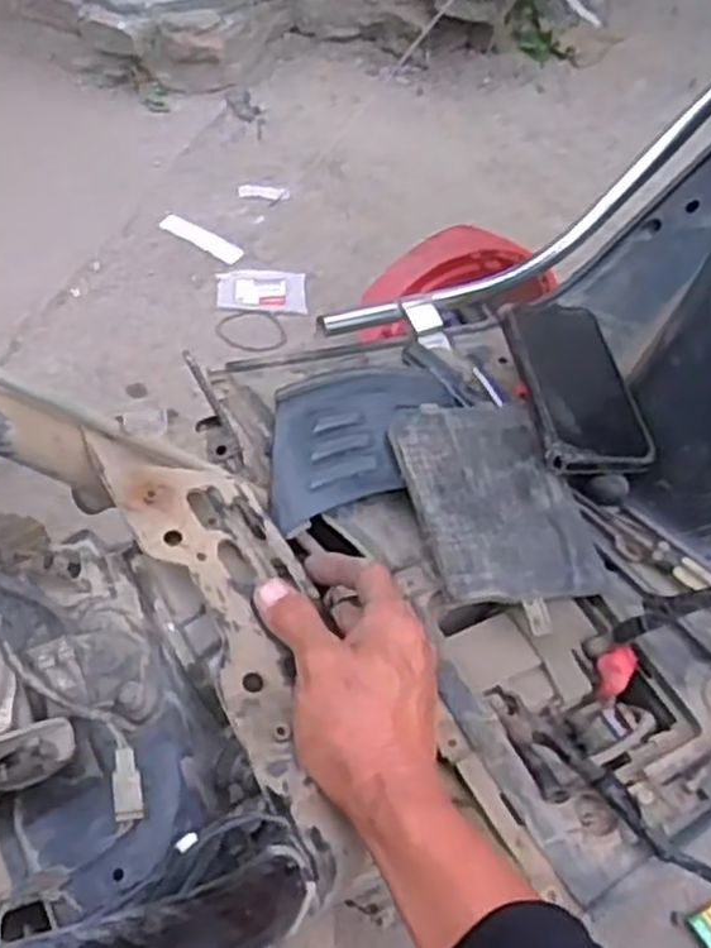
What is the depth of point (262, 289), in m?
1.225
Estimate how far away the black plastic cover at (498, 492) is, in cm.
66.2
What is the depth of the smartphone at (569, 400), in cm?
70.6
